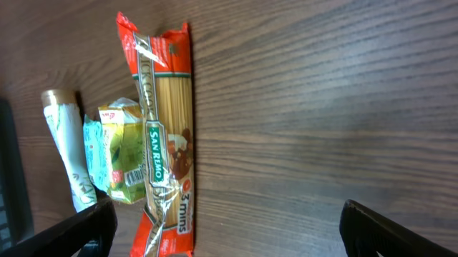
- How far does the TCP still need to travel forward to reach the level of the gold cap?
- 281 millimetres
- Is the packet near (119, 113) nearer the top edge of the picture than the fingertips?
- yes
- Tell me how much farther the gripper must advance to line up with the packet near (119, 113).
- 196 millimetres
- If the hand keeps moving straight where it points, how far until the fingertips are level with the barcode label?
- 183 millimetres
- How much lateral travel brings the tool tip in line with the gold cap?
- left 277 millimetres
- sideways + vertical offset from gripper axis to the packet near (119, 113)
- left 134 millimetres / down 33 millimetres
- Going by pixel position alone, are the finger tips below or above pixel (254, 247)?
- above
